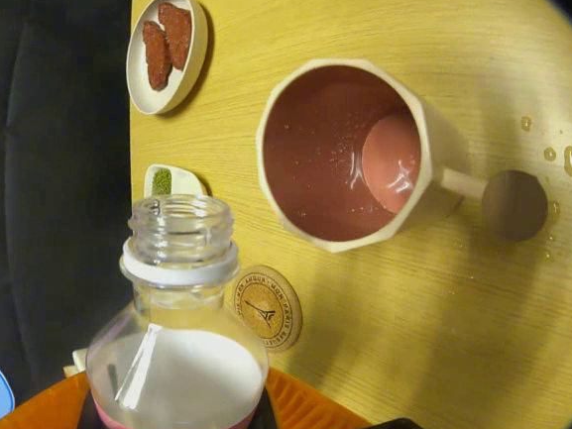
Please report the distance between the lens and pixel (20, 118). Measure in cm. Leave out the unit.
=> 44.6
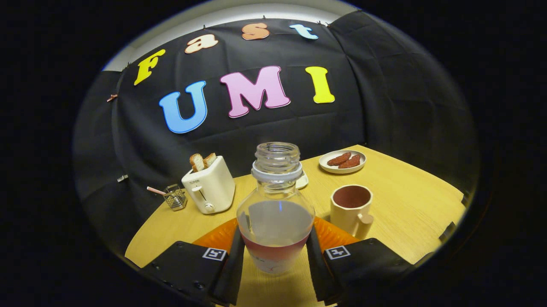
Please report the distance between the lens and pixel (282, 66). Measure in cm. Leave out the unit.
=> 65.7
